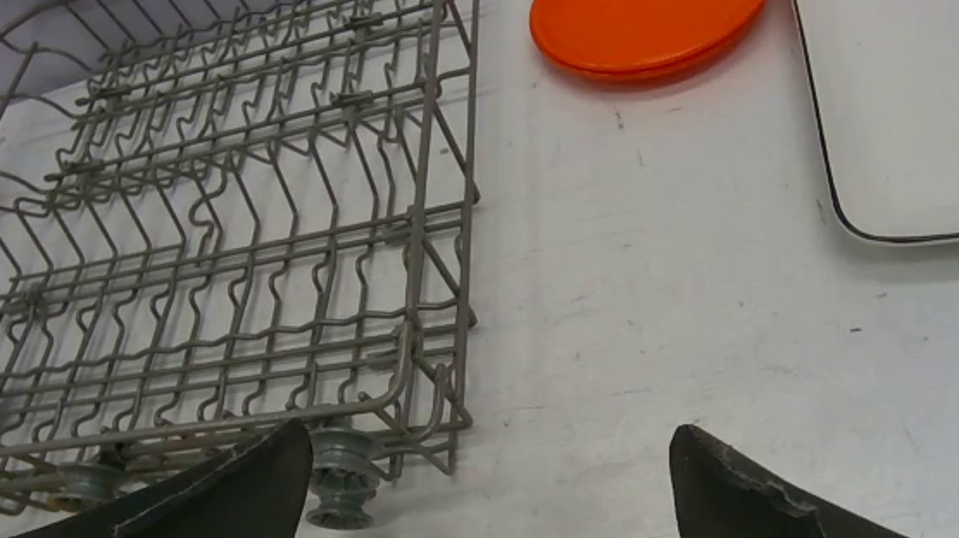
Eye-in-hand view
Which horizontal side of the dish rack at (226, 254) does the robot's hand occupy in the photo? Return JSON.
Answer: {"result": "right"}
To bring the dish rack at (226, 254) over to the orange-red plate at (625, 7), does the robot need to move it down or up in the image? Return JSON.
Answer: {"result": "up"}
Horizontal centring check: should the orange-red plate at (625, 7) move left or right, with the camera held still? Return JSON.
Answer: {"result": "left"}
